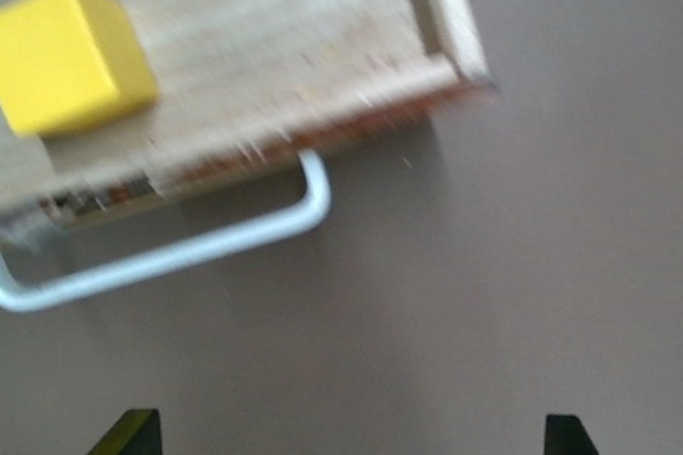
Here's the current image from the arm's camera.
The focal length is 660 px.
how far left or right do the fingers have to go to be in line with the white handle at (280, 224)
Left 43 millimeters.

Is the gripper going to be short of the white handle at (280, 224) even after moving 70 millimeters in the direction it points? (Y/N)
Y.

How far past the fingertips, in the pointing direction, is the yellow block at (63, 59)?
118 millimeters.

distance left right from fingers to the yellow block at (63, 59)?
Left 128 millimeters.

